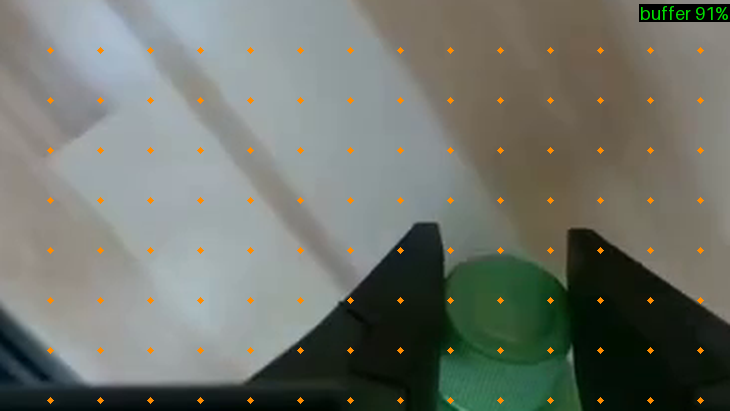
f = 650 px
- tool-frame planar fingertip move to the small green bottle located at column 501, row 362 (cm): left by 0.3; down by 0.4
